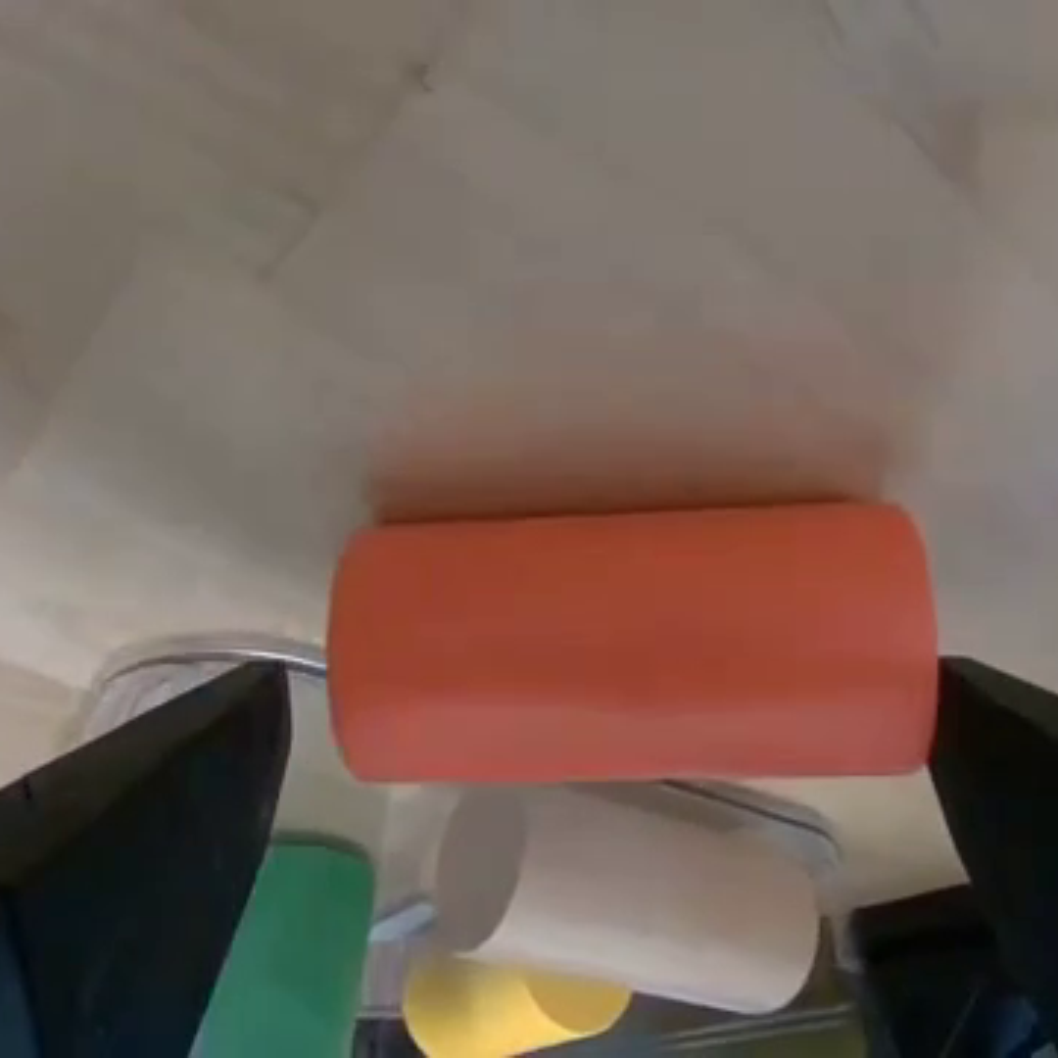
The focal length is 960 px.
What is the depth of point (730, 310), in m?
0.089
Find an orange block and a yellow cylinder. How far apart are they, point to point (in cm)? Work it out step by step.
Orange block: pixel (674, 645), depth ≈ 9.4 cm
Yellow cylinder: pixel (562, 1012), depth ≈ 18.2 cm
Offset across the image ≈ 8.0 cm
Depth offset = 18.2 − 9.4 = 8.8 cm
Total distance = √(offset across the image² + depth offset²) = √(8.0² + 8.8²) = 11.9 cm
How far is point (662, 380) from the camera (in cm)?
9.7
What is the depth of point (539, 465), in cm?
10.8
